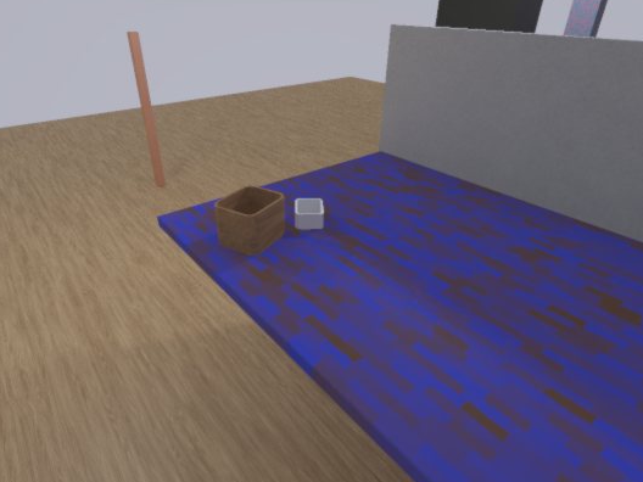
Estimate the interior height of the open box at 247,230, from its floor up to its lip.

Approximately 9 cm

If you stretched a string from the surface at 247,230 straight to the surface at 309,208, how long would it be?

Approximately 25 cm

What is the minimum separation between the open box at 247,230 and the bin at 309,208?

Approximately 3 cm

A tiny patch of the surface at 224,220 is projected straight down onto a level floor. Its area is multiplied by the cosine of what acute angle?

Approximately 90 deg

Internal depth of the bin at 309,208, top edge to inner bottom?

Approximately 4 cm

